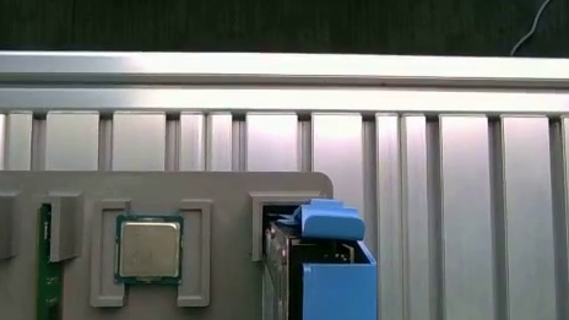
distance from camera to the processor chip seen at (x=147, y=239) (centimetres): 26.5
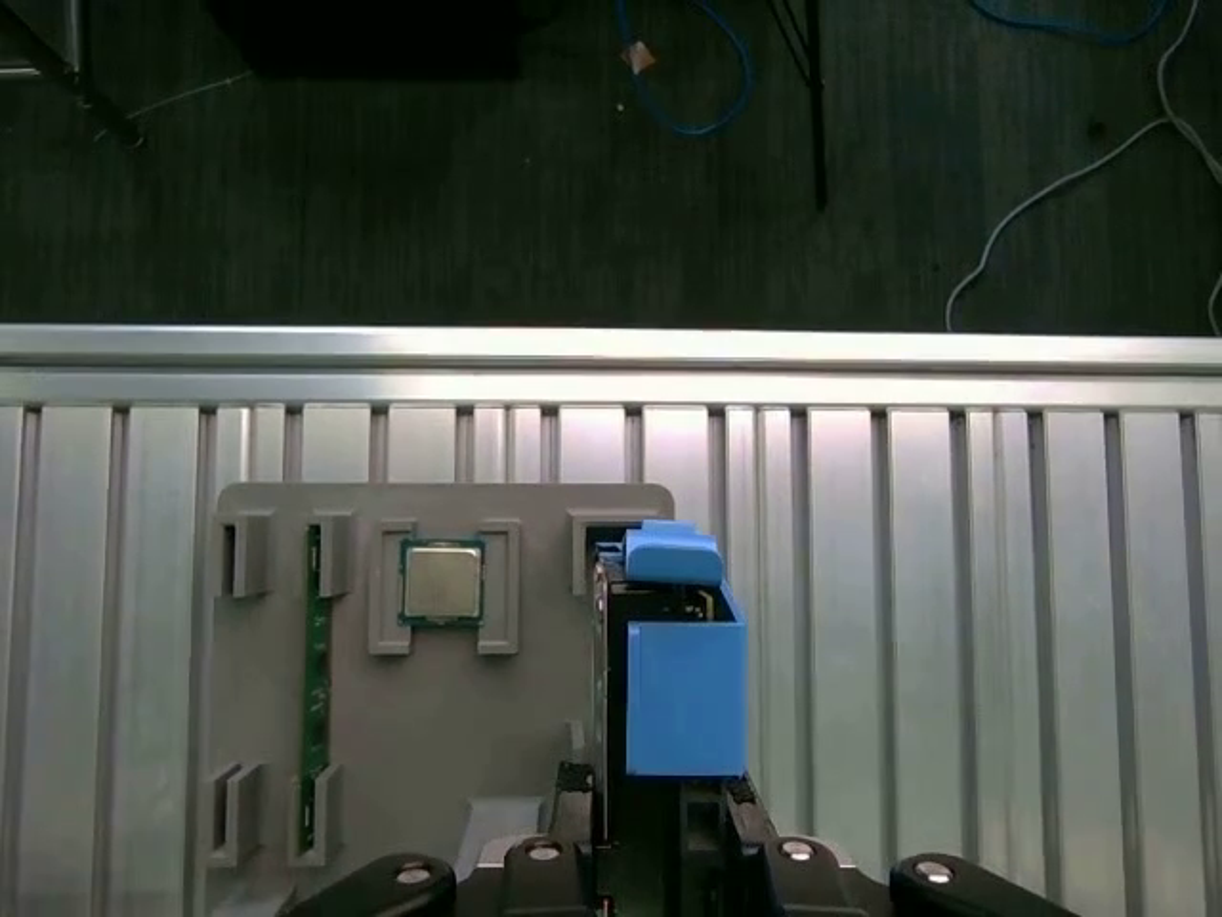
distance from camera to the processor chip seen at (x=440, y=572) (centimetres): 32.9
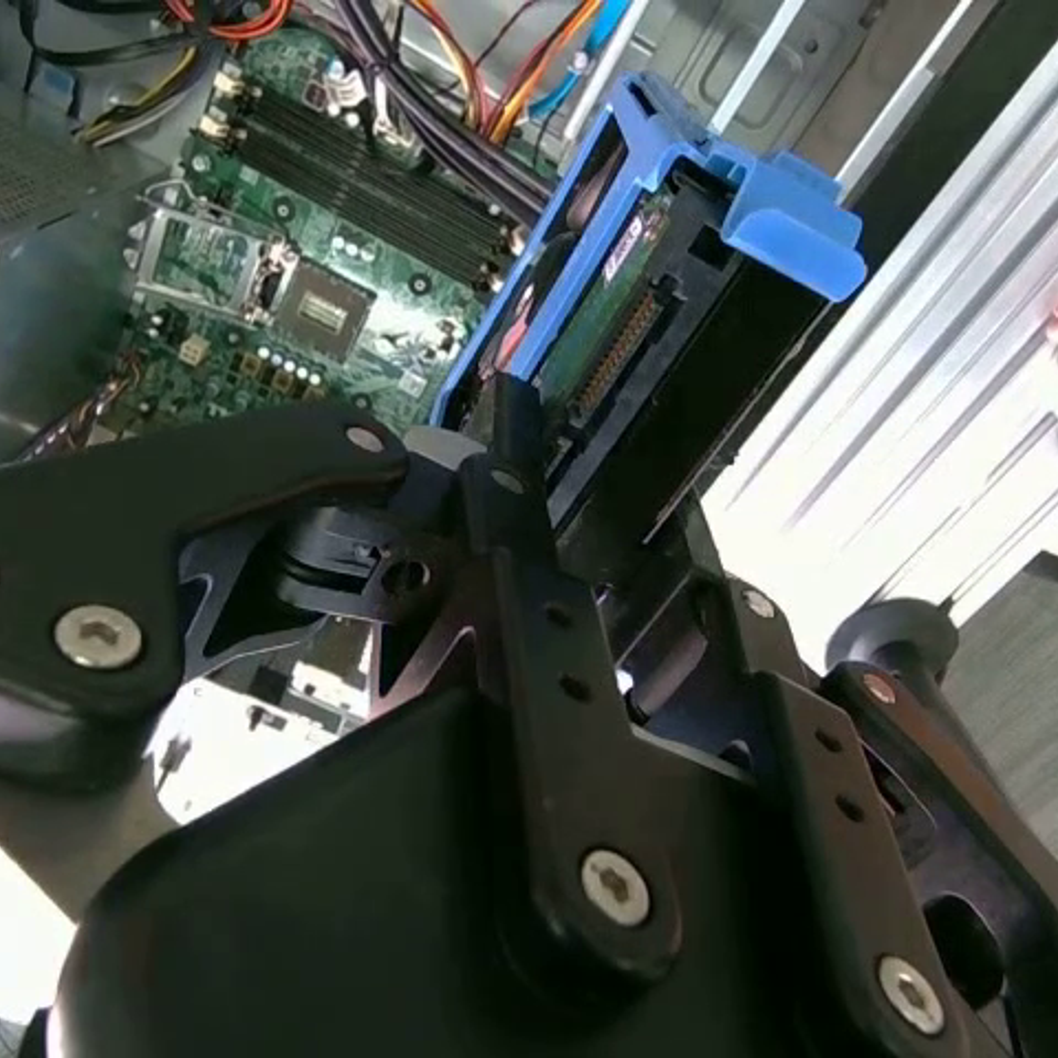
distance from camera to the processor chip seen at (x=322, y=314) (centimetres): 45.0
